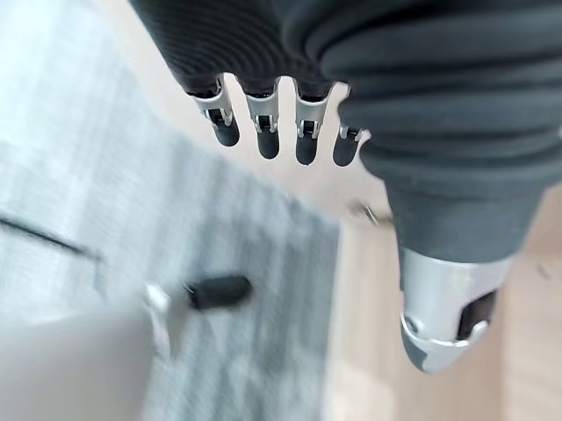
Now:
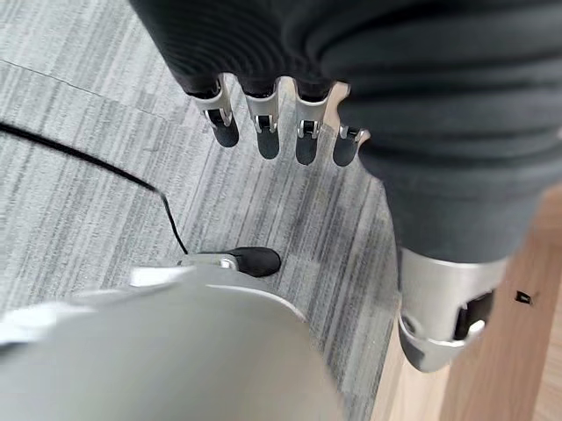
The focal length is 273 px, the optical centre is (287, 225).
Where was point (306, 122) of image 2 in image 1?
on the gripper
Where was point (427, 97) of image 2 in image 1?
on the gripper
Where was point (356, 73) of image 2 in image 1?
on the gripper
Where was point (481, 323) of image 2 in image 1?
on the gripper
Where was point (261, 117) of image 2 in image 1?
on the gripper
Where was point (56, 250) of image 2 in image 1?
out of view
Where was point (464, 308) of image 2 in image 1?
on the gripper
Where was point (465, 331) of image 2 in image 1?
on the gripper
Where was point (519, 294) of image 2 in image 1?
hidden
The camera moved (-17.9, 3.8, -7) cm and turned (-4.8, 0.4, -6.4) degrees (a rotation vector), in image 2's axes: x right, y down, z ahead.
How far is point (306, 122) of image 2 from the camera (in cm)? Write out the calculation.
Match in image 1: it moves with the camera, so can't triangulate
Depth by eye ~ 15.7 cm
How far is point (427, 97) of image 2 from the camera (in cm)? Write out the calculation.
Match in image 1: it moves with the camera, so can't triangulate
Depth by eye ~ 4.9 cm
